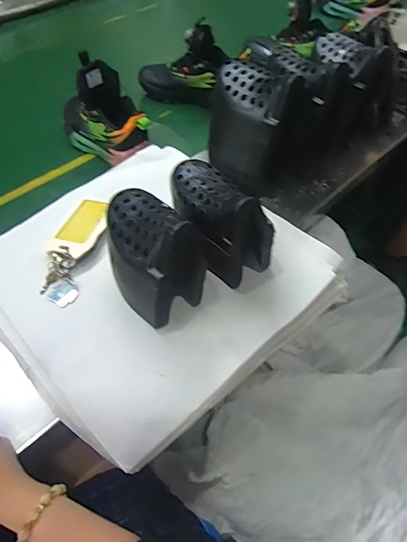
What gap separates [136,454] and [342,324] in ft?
1.866

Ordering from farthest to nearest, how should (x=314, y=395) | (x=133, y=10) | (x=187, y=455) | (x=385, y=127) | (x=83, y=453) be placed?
(x=133, y=10)
(x=385, y=127)
(x=314, y=395)
(x=187, y=455)
(x=83, y=453)

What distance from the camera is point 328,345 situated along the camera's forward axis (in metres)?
0.823

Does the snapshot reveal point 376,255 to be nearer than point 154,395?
No

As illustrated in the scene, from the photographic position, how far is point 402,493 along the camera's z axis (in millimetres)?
650

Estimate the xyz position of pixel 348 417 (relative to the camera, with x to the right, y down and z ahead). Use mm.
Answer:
(260, 262, 716)

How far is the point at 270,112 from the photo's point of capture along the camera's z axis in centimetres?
55.3

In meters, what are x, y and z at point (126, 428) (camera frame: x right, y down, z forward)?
(-0.084, 0.172, 0.435)

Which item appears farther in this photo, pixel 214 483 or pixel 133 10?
pixel 133 10

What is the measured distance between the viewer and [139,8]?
4.047 ft

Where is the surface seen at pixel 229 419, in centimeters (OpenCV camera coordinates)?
(4.2, 23.8, 64.0)

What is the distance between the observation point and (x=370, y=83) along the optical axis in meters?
0.630

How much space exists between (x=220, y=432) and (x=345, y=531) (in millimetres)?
227

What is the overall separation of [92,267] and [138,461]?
0.801ft

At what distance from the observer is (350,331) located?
838 mm

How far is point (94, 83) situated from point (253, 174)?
0.320m

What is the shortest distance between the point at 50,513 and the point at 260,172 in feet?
1.674

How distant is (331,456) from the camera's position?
0.658 m

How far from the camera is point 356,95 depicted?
629mm

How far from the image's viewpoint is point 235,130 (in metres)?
0.605

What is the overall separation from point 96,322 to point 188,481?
278 mm

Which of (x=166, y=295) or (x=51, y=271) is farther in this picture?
(x=51, y=271)

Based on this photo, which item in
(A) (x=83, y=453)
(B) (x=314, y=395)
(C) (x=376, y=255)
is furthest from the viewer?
(C) (x=376, y=255)
